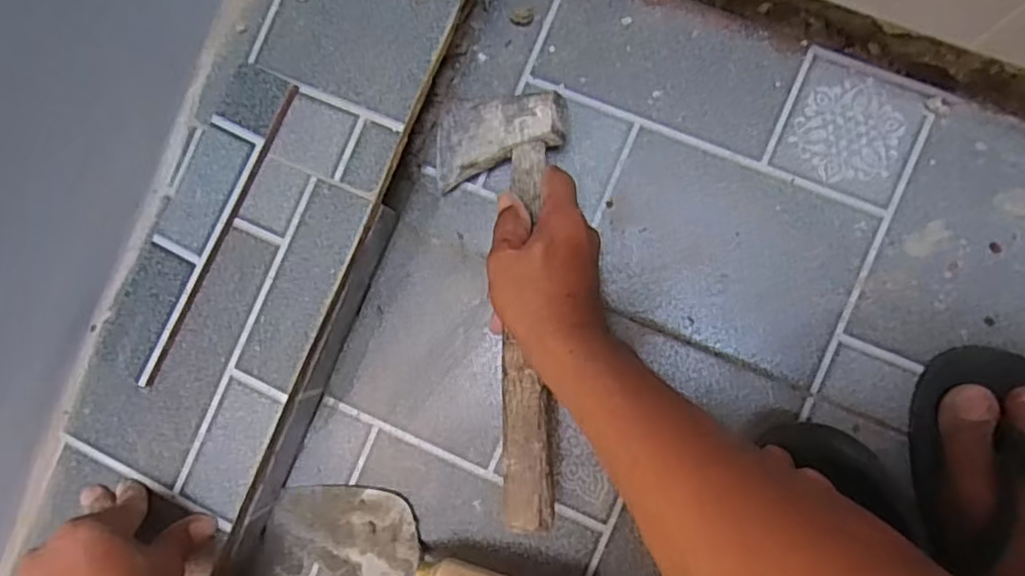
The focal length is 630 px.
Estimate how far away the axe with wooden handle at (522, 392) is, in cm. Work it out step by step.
Edges: (517, 94), (517, 532)
Real size: about 31.0 cm
Apparent size = 532 - 94 = 438 px
Depth = focal length * real size / apparent size = 630 * 31.0 / 438 = 44.6 cm
